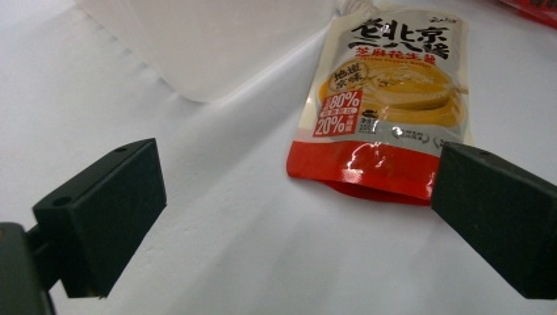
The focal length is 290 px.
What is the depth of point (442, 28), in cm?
18.6
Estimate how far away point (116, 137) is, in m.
0.18
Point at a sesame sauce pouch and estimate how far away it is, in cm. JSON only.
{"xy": [388, 99], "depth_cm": 14.9}
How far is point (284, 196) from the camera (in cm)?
14.7
